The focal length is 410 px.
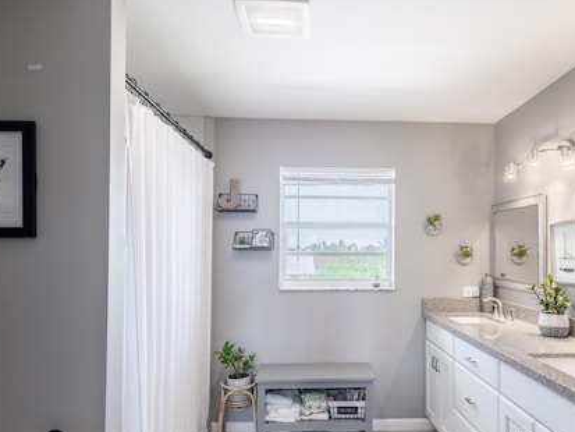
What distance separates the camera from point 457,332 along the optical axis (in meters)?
2.50

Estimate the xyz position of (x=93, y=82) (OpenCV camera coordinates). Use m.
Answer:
(-0.72, -0.50, 1.70)

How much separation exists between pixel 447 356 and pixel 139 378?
6.46ft

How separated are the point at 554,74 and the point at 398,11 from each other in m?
1.24

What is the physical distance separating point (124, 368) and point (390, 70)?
2.12 meters

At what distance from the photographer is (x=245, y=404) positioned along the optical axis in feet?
9.99

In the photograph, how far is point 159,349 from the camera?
2.29 m

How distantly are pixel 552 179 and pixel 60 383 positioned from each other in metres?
2.88

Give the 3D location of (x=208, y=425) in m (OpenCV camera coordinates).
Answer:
(-0.62, 1.66, 3.21)

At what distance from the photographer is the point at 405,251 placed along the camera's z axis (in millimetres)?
3334

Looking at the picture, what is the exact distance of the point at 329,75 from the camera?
259 cm

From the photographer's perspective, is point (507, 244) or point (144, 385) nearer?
point (144, 385)

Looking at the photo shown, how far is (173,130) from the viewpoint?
2587 mm

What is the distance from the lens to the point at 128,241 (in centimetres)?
201

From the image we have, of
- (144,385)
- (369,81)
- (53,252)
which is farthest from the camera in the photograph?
(369,81)

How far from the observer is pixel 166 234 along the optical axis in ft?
7.98

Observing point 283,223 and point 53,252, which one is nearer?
point 53,252

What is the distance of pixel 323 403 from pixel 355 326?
656mm

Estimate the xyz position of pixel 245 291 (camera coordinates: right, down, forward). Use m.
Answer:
(-0.33, 0.62, 3.35)

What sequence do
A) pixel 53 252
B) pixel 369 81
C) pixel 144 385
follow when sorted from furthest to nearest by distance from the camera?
pixel 369 81
pixel 144 385
pixel 53 252

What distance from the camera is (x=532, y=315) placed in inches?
103

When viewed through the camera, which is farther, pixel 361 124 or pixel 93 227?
pixel 361 124

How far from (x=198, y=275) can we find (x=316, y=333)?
106 cm
